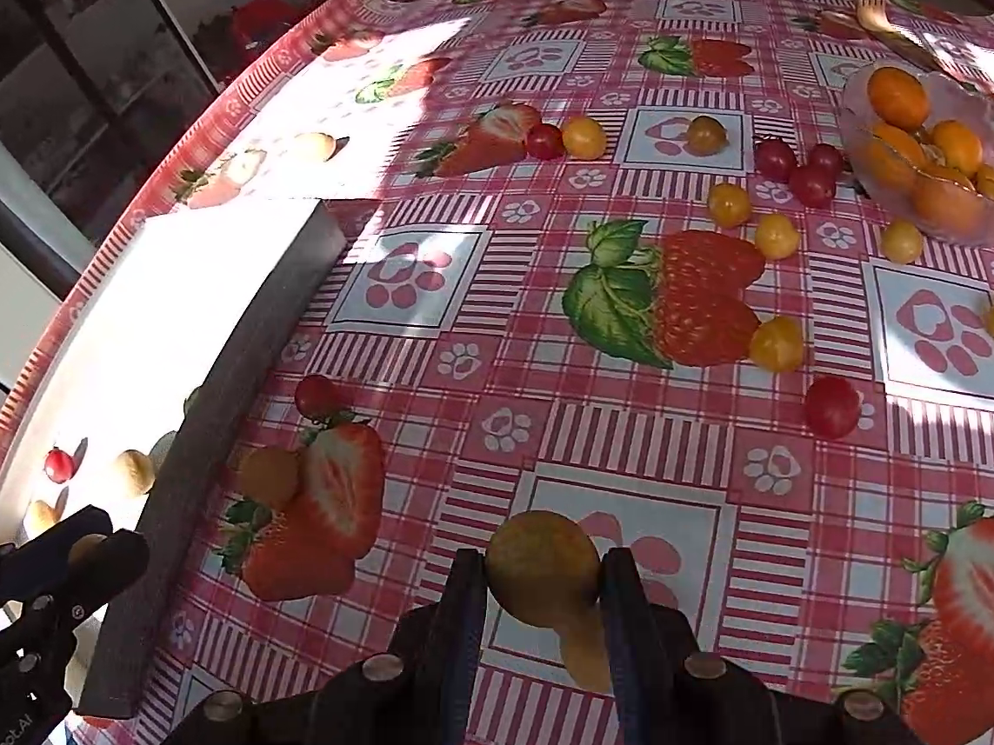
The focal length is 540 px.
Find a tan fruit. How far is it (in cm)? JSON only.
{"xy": [541, 558], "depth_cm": 10.9}
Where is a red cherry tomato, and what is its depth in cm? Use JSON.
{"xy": [545, 138], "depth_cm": 26.3}
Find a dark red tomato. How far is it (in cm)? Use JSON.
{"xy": [830, 401], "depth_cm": 15.9}
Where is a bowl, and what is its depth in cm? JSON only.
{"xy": [951, 213], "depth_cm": 16.6}
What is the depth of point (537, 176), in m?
0.269
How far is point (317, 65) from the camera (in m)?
0.441
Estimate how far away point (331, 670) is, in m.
0.172
